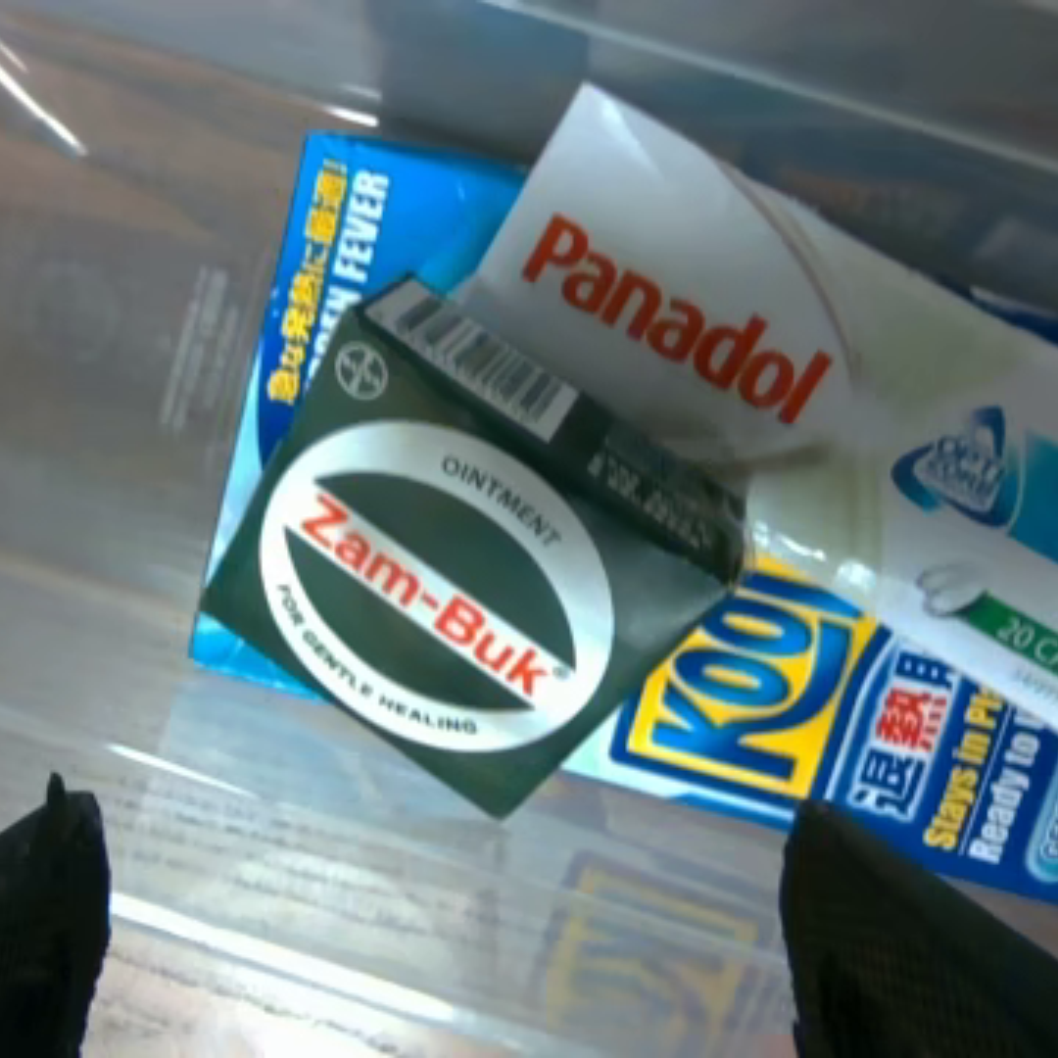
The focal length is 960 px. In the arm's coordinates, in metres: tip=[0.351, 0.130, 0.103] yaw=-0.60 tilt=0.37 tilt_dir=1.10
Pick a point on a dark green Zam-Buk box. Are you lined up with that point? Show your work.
Dark green Zam-Buk box: pixel (483, 556)
Spot straight below the gripper: (458, 745)
Offset right in the picture: about 0.004 m
Offset up in the picture: about 0.028 m
Picture right, in the arm's axes = (cos(yaw), sin(yaw)) = (cos(-0.60), sin(-0.60)) = (0.825, -0.565)
Picture up, in the arm's axes = (-sin(yaw), cos(yaw)) = (0.565, 0.825)
Move = offset right * picture right + offset up * picture up = 0.004 * (0.825, -0.565) + 0.028 * (0.565, 0.825) = (0.019, 0.021) m
Target = tip + move = (0.351, 0.130) + (0.019, 0.021) = (0.370, 0.151) m
Distance to move = sqrt(0.019^2 + 0.021^2) = 0.028 m
Lined up (within 0.02 m)? 0.028 >= 0.02, so no
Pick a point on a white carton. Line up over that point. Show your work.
White carton: pixel (1018, 501)
Spot straight below the gripper: (458, 745)
Offset right in the picture: about 0.084 m
Offset up in the picture: about 0.036 m
Picture right, in the arm's axes = (cos(yaw), sin(yaw)) = (cos(-0.60), sin(-0.60)) = (0.825, -0.565)
Picture up, in the arm's axes = (-sin(yaw), cos(yaw)) = (0.565, 0.825)
Move = offset right * picture right + offset up * picture up = 0.084 * (0.825, -0.565) + 0.036 * (0.565, 0.825) = (0.090, -0.018) m
Target = tip + move = (0.351, 0.130) + (0.090, -0.018) = (0.441, 0.112) m
Distance to move = sqrt(0.090^2 + (-0.018)^2) = 0.092 m
Already lined up (within 0.02 m)? 0.092 >= 0.02, so no
